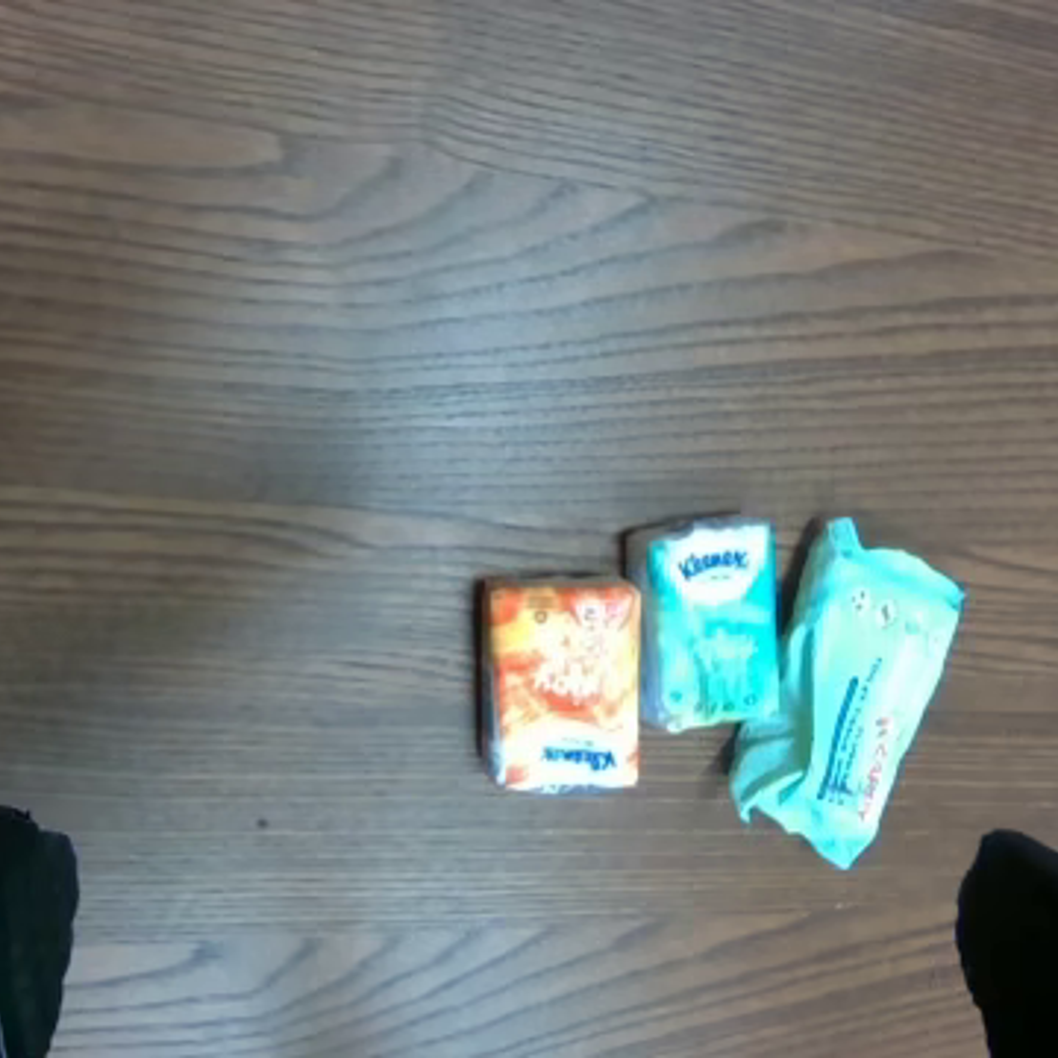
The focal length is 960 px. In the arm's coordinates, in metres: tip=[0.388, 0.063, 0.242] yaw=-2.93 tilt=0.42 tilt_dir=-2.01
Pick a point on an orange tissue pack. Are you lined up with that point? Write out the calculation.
Orange tissue pack: pixel (559, 627)
Where the gripper would land: (324, 540)
Error right in the picture ~ 0.077 m
Error up in the picture ~ -0.029 m
Picture right, in the arm's axes = (cos(yaw), sin(yaw)) = (cos(-2.93), sin(-2.93)) = (-0.978, -0.210)
Picture up, in the arm's axes = (-sin(yaw), cos(yaw)) = (0.210, -0.978)
Move = error right * picture right + error up * picture up = 0.077 * (-0.978, -0.210) + (-0.029) * (0.210, -0.978) = (-0.081, 0.012) m
Target = tip + move = (0.388, 0.063) + (-0.081, 0.012) = (0.307, 0.075) m
Length of the move = sqrt((-0.081)**2 + 0.012**2) = 0.082 m
Lined up (within 0.02 m)? 0.082 >= 0.02, so no
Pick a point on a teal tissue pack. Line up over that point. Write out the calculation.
Teal tissue pack: pixel (697, 559)
Where the gripper would land: (324, 540)
Error right in the picture ~ 0.128 m
Error up in the picture ~ -0.007 m
Picture right, in the arm's axes = (cos(yaw), sin(yaw)) = (cos(-2.93), sin(-2.93)) = (-0.978, -0.210)
Picture up, in the arm's axes = (-sin(yaw), cos(yaw)) = (0.210, -0.978)
Move = error right * picture right + error up * picture up = 0.128 * (-0.978, -0.210) + (-0.007) * (0.210, -0.978) = (-0.127, -0.020) m
Target = tip + move = (0.388, 0.063) + (-0.127, -0.020) = (0.261, 0.043) m
Length of the move = sqrt((-0.127)**2 + (-0.020)**2) = 0.129 m
Already lined up (within 0.02 m)? 0.129 >= 0.02, so no
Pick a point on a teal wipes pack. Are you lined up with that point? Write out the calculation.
Teal wipes pack: pixel (880, 606)
Where the gripper would land: (324, 540)
Error right in the picture ~ 0.208 m
Error up in the picture ~ -0.029 m
Picture right, in the arm's axes = (cos(yaw), sin(yaw)) = (cos(-2.93), sin(-2.93)) = (-0.978, -0.210)
Picture up, in the arm's axes = (-sin(yaw), cos(yaw)) = (0.210, -0.978)
Move = error right * picture right + error up * picture up = 0.208 * (-0.978, -0.210) + (-0.029) * (0.210, -0.978) = (-0.210, -0.015) m
Target = tip + move = (0.388, 0.063) + (-0.210, -0.015) = (0.178, 0.048) m
Length of the move = sqrt((-0.210)**2 + (-0.015)**2) = 0.211 m
Lined up (within 0.02 m)? 0.211 >= 0.02, so no
